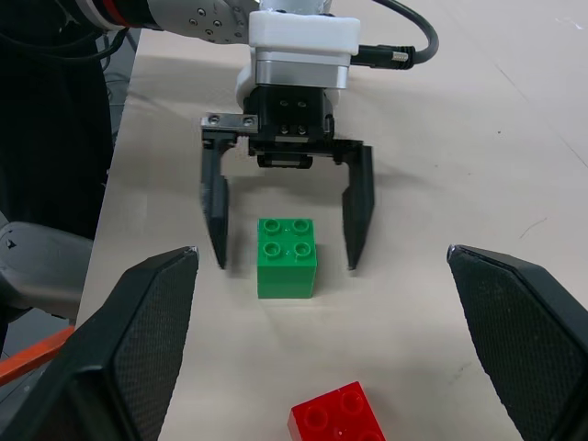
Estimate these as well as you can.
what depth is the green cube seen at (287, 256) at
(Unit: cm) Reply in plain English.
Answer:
From the viewpoint of this photo, the green cube seen at (287, 256) is 18.6 cm away.
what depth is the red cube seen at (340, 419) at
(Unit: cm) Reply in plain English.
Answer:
From the viewpoint of this photo, the red cube seen at (340, 419) is 14.0 cm away.
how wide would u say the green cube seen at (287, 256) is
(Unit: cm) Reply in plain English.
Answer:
The real-world width of the green cube seen at (287, 256) is close to 3.0 cm.
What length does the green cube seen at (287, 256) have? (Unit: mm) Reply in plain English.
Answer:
Physically, the green cube seen at (287, 256) is about 45 mm in length.
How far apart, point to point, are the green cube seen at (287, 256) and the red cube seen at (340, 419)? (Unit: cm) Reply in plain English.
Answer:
The Euclidean distance from the green cube seen at (287, 256) to the red cube seen at (340, 419) measures 7.8 cm.
